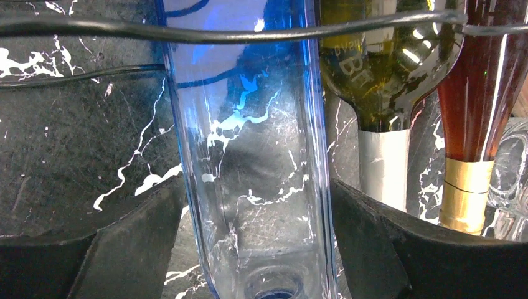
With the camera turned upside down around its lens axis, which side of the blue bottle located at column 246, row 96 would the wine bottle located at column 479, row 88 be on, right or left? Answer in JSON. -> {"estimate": "left"}
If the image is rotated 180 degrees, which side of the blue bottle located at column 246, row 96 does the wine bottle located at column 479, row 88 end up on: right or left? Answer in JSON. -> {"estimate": "left"}
